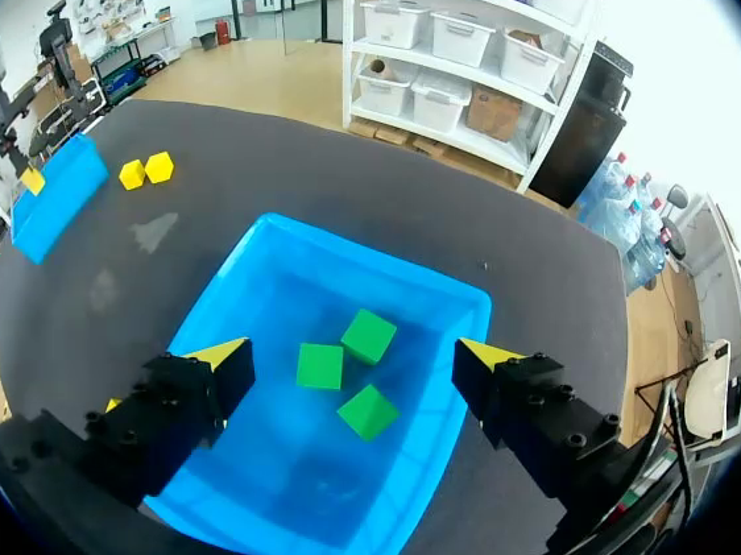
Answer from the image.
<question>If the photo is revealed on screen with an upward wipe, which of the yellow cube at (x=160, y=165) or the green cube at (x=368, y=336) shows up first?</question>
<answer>The green cube.</answer>
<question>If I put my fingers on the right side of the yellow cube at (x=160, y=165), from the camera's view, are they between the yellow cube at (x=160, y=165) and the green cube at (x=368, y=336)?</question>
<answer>Yes.</answer>
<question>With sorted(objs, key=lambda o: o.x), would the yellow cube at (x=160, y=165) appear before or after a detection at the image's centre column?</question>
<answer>Before.</answer>
